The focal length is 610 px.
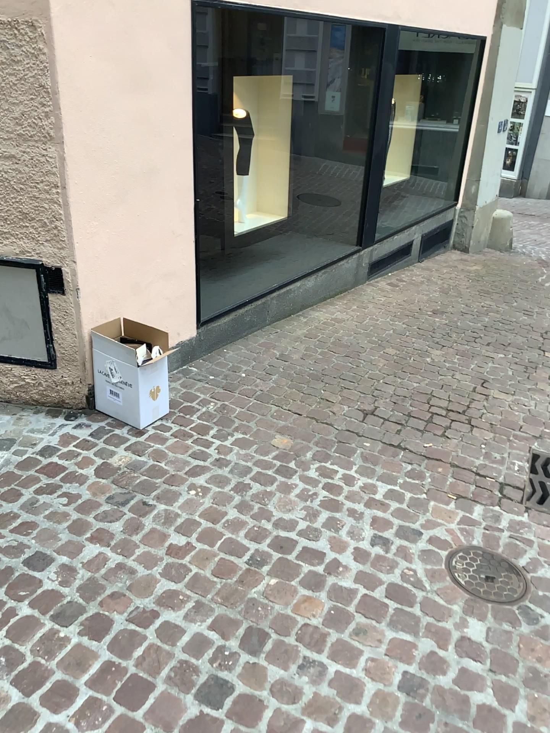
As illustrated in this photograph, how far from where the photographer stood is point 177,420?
3.00 meters

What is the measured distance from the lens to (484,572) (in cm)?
221

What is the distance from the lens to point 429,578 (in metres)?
2.15

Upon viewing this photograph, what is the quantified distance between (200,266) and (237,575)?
114 inches

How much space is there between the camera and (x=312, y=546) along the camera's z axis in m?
2.25

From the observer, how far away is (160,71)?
274 cm

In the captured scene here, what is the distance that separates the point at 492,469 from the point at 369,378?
3.28ft

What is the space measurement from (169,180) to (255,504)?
5.29 ft

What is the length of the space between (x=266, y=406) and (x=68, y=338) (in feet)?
3.43

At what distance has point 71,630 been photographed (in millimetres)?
1840

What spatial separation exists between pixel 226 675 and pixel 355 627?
17.3 inches

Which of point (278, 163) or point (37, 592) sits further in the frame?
point (278, 163)

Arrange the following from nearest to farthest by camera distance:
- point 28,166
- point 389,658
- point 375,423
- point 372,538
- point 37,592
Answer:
point 389,658, point 37,592, point 372,538, point 28,166, point 375,423

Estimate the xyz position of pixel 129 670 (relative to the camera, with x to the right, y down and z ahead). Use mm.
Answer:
(-410, 882, 1725)

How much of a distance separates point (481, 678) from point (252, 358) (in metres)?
2.25

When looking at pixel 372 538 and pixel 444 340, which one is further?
pixel 444 340

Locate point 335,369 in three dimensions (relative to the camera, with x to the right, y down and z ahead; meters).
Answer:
(0.37, 0.07, 3.69)

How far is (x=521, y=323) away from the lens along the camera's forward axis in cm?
493

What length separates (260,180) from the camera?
430 cm

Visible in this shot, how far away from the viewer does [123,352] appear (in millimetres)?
2816

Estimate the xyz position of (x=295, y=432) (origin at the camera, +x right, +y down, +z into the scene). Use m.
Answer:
(0.10, 0.36, 3.00)

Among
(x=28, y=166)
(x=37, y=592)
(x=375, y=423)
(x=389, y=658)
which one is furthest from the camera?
(x=375, y=423)

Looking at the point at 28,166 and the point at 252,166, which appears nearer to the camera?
the point at 28,166
